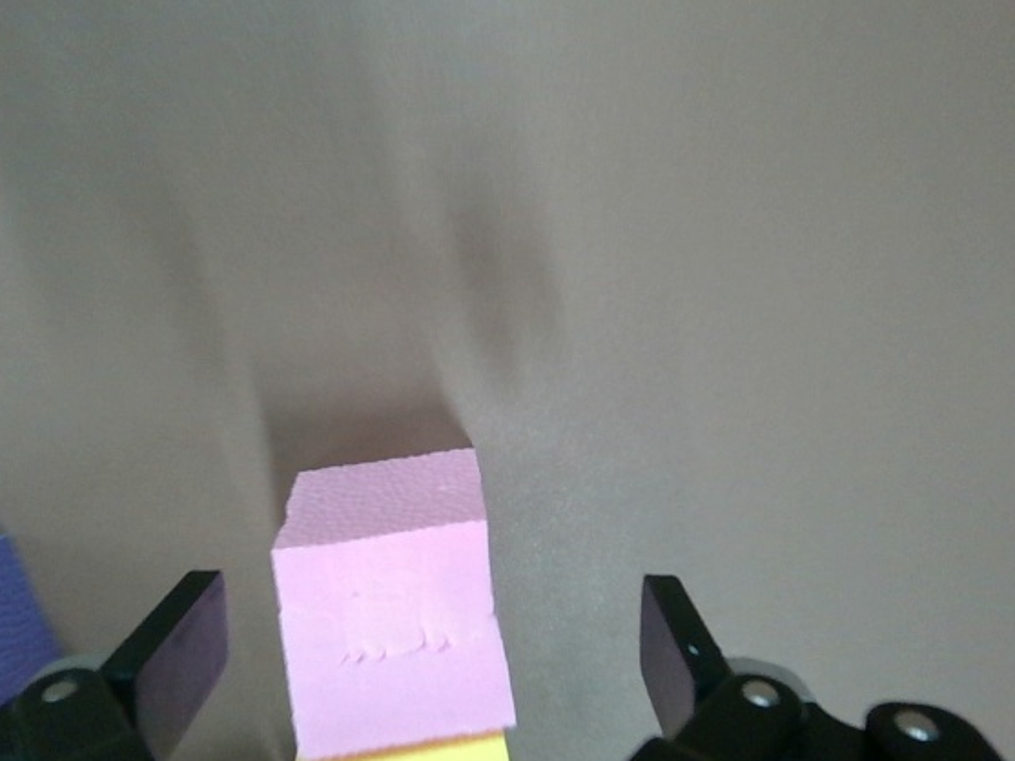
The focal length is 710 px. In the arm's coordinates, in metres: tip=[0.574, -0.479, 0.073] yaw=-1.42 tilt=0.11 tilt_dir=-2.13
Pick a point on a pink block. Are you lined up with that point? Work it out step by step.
Pink block: at (396, 663)
Where the gripper would land: (432, 603)
Offset right in the picture ≈ -0.009 m
Offset up in the picture ≈ -0.015 m
Picture right, in the arm's axes = (cos(yaw), sin(yaw)) = (cos(-1.42), sin(-1.42)) = (0.150, -0.989)
Picture up, in the arm's axes = (-sin(yaw), cos(yaw)) = (0.989, 0.150)
Move = offset right × picture right + offset up × picture up = -0.009 × (0.150, -0.989) + (-0.015) × (0.989, 0.150) = (-0.016, 0.007) m
Goal = tip + move = (0.574, -0.479) + (-0.016, 0.007) = (0.558, -0.472) m
Length of the move = √((-0.016)² + 0.007²) = 0.017 m
Lined up (within 0.02 m)? 0.017 < 0.02, so yes
